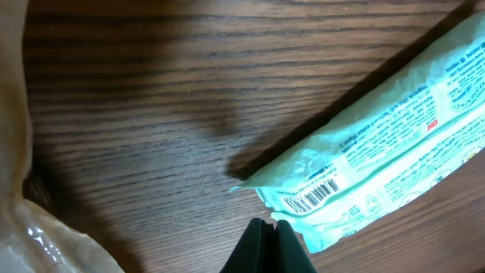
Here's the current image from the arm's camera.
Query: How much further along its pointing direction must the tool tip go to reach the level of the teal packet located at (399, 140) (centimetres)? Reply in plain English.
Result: The axial distance from the jaws to the teal packet located at (399, 140) is 2.7 centimetres.
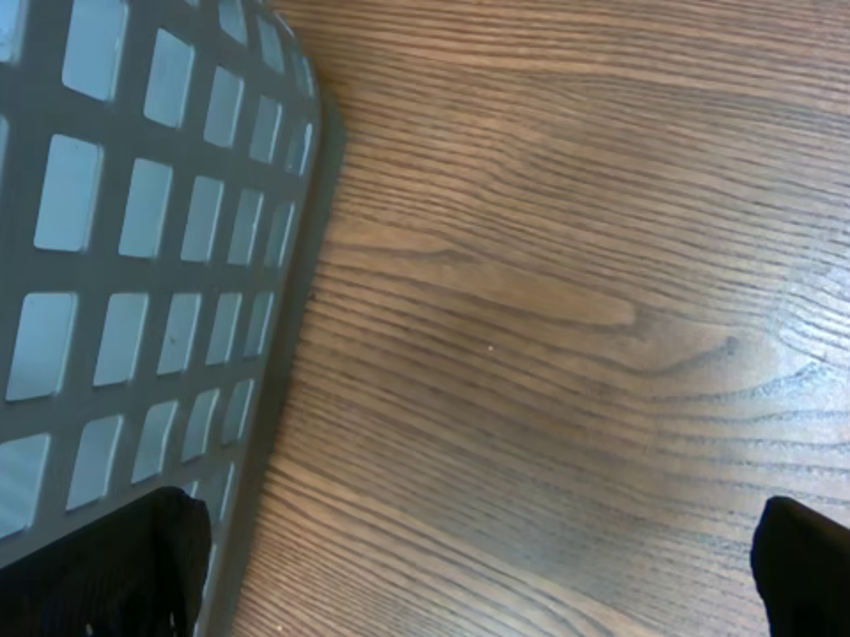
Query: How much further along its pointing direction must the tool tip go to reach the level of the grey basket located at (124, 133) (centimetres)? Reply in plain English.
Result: The axial distance from the jaws to the grey basket located at (124, 133) is 7.4 centimetres.
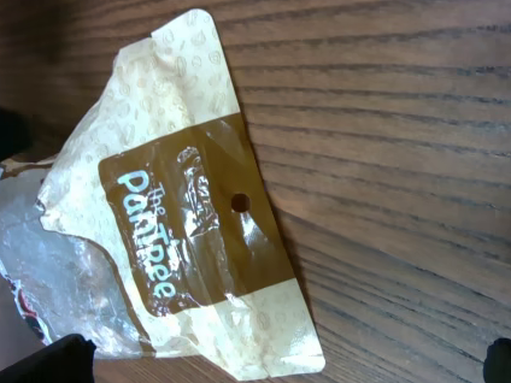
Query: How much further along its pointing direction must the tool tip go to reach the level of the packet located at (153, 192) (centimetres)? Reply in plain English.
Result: The axial distance from the jaws to the packet located at (153, 192) is 7.3 centimetres.
